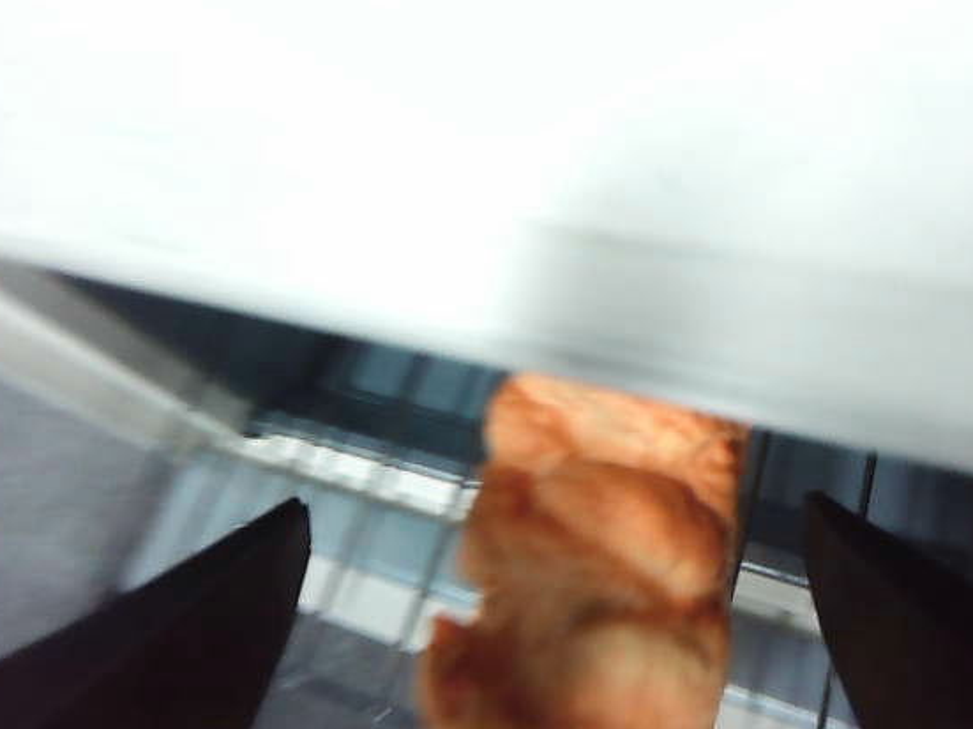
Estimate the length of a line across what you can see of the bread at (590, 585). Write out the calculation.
Actual size ≈ 3.3 cm
Endpoints: (458, 559), (727, 612)
Apparent size = sqrt((727 - 458)^2 + (612 - 559)^2) = 274 px
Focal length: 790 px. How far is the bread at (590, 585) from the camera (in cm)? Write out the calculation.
Depth = focal length * actual size / apparent size = 790 * 3.3 / 274 = 9.5 cm
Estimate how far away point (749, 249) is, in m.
0.067
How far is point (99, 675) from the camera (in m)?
0.076
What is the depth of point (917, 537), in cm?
22.1
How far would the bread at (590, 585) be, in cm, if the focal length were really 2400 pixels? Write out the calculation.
Depth = focal length * actual size / apparent size = 2400 * 3.3 / 274 = 28.9 cm
